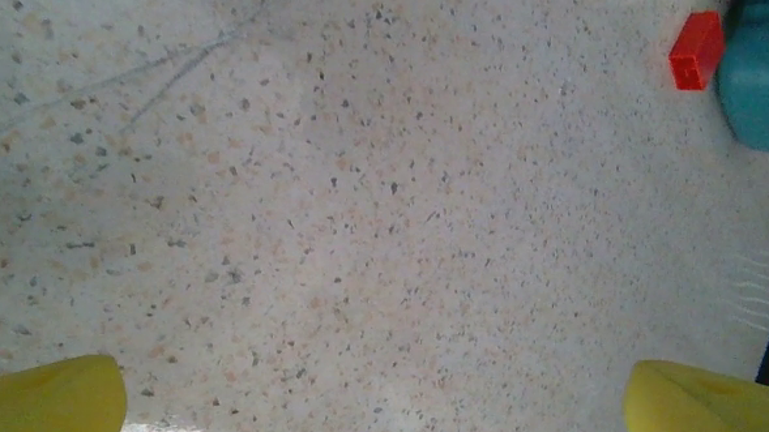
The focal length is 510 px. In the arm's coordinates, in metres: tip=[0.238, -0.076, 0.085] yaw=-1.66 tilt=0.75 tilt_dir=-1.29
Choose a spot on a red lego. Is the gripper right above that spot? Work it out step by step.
Red lego: at (697, 51)
Where the gripper would land: (206, 271)
Gap right in the picture: about 0.306 m
Gap up in the picture: about 0.074 m
Picture right, in the arm's axes = (cos(yaw), sin(yaw)) = (cos(-1.66), sin(-1.66)) = (-0.089, -0.996)
Picture up, in the arm's axes = (-sin(yaw), cos(yaw)) = (0.996, -0.089)
Move = gap right * picture right + gap up * picture up = 0.306 * (-0.089, -0.996) + 0.074 * (0.996, -0.089) = (0.046, -0.311) m
Target = tip + move = (0.238, -0.076) + (0.046, -0.311) = (0.284, -0.387) m
Distance to move = sqrt(0.046^2 + (-0.311)^2) = 0.314 m
Lined up (within 0.02 m)? 0.314 >= 0.02, so no
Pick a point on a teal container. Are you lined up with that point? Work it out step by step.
Teal container: at (750, 75)
Where the gripper would land: (206, 271)
Gap right in the picture: about 0.370 m
Gap up in the picture: about 0.059 m
Picture right, in the arm's axes = (cos(yaw), sin(yaw)) = (cos(-1.66), sin(-1.66)) = (-0.089, -0.996)
Picture up, in the arm's axes = (-sin(yaw), cos(yaw)) = (0.996, -0.089)
Move = gap right * picture right + gap up * picture up = 0.370 * (-0.089, -0.996) + 0.059 * (0.996, -0.089) = (0.026, -0.374) m
Target = tip + move = (0.238, -0.076) + (0.026, -0.374) = (0.264, -0.450) m
Distance to move = sqrt(0.026^2 + (-0.374)^2) = 0.375 m
Lined up (within 0.02 m)? 0.375 >= 0.02, so no
